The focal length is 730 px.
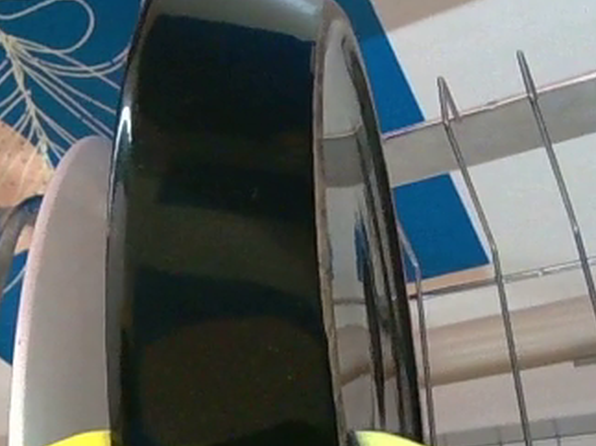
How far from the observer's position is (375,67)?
1.250 feet

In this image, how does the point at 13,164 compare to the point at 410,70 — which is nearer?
the point at 410,70

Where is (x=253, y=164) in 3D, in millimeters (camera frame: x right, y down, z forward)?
(-6, -7, 93)

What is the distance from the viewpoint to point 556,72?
384 millimetres

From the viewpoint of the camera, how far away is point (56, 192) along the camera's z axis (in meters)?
0.172

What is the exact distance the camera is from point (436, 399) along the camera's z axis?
58.6cm

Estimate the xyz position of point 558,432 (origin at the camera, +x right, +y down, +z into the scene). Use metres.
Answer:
(0.174, 0.141, 0.507)

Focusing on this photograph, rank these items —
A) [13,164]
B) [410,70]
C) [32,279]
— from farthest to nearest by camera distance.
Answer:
[13,164] > [410,70] > [32,279]

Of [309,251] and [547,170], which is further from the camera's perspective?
[547,170]

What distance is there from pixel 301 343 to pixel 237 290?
0.010 m

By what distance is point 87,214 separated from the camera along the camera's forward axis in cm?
17.9

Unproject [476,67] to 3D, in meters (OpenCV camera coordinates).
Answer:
(0.091, -0.080, 0.382)

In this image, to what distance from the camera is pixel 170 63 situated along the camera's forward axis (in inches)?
3.81

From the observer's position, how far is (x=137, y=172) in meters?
0.090

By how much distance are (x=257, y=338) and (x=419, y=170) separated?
21.8 cm

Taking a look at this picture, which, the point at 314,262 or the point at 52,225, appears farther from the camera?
the point at 52,225

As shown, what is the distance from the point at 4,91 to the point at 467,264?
0.321 m

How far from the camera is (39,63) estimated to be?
1.239 ft

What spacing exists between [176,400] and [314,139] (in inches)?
1.51

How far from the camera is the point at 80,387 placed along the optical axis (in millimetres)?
155

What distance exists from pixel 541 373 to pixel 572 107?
1.172ft

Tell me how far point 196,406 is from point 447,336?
51.0cm

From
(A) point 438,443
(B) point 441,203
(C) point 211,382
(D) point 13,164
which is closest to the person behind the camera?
(C) point 211,382
